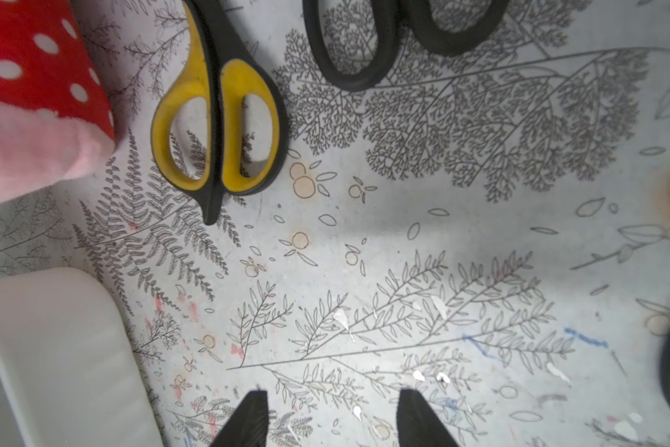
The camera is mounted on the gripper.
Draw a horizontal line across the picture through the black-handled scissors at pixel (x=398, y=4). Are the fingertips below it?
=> Yes.
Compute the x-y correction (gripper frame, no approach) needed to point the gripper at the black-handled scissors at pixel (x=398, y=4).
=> 0.023 m right, then 0.107 m up.
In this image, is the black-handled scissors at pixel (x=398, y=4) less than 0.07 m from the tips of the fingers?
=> No.
